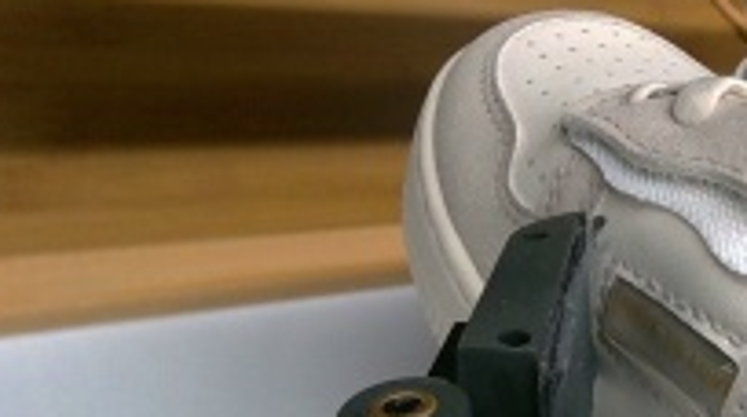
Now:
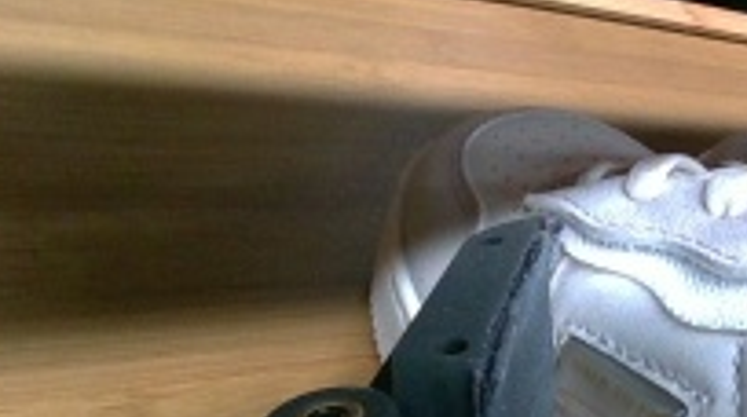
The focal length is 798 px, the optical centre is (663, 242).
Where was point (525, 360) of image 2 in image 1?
on the gripper
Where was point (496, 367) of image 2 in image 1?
on the gripper
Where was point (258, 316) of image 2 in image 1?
out of view
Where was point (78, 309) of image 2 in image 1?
out of view
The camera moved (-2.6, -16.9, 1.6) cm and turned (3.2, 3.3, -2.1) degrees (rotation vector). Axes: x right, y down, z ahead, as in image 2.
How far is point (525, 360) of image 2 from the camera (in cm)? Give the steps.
In image 1: it moves with the camera, so can't triangulate
Depth by eye ≈ 8.6 cm
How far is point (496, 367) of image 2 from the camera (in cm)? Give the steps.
In image 1: it moves with the camera, so can't triangulate
Depth by eye ≈ 7.7 cm
